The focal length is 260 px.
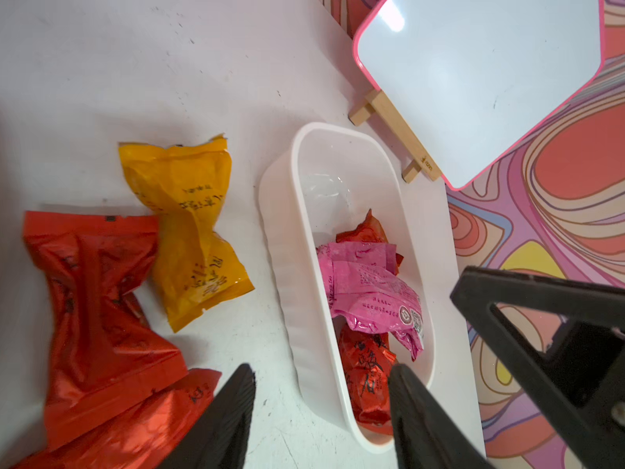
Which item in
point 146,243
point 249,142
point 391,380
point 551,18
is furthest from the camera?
point 551,18

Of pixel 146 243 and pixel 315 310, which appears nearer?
pixel 146 243

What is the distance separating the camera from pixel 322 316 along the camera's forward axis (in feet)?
0.578

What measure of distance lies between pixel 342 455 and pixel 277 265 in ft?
0.593

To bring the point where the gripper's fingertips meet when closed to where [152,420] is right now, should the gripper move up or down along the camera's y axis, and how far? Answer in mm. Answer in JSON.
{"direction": "down", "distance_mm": 35}

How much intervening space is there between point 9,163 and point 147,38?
121mm

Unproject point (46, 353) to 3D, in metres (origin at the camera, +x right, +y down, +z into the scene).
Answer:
(-0.127, 0.054, 0.131)

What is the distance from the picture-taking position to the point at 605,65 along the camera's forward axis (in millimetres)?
505

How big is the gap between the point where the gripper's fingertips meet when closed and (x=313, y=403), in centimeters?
13.5

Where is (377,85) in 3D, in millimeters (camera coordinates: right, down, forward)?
(87, -185, 341)

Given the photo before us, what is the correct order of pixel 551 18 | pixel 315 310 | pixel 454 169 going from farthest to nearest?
pixel 454 169 > pixel 551 18 > pixel 315 310

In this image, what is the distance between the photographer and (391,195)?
30.3 cm

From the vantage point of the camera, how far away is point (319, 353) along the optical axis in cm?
18.6

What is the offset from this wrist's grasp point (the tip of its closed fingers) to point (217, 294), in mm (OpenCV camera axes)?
(-61, -15, 67)

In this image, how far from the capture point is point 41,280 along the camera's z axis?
0.442 ft

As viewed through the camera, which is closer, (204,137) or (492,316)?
(492,316)

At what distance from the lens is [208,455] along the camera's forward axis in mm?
61

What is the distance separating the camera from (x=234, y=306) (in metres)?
0.201

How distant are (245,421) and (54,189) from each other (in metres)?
0.152

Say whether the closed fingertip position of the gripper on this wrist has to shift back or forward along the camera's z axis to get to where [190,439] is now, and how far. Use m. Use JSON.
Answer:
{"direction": "back", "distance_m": 0.032}

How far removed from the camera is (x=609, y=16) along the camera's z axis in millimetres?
431

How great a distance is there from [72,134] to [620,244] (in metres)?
0.772

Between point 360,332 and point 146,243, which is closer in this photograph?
point 146,243

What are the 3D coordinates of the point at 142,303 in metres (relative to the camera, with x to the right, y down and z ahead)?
(-0.101, 0.039, 0.161)

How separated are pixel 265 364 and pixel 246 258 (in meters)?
0.080

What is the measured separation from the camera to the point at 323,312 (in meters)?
0.175

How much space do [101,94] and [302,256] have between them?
15.9 cm
